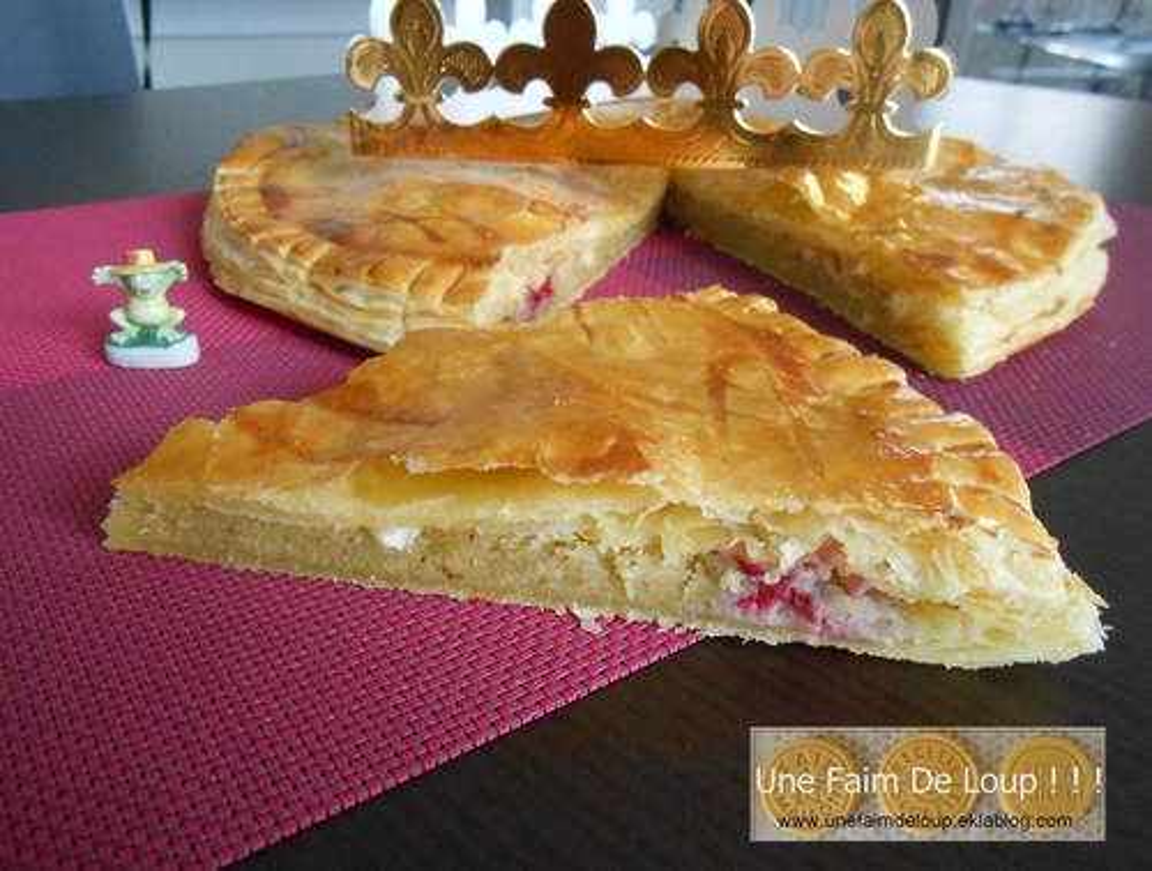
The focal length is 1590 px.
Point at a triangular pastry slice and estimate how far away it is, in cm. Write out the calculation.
Location: (639, 489)
Opposite edges: (134, 468), (1040, 524)
Size in pixels = sqrt((1040 - 134)**2 + (524 - 468)**2) = 908 px
Physical size ~ 14.7 cm
Depth = focal length * physical size / size in pixels = 1590 * 14.7 / 908 = 25.7 cm
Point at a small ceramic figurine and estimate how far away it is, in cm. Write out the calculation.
Location: (148, 314)
Opposite edges: (134, 252), (160, 367)
Size in pixels = sqrt((160 - 134)**2 + (367 - 252)**2) = 118 px
Physical size ~ 2.3 cm
Depth = focal length * physical size / size in pixels = 1590 * 2.3 / 118 = 31.0 cm
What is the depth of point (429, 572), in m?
0.260
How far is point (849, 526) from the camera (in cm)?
24.7
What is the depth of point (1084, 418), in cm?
31.4
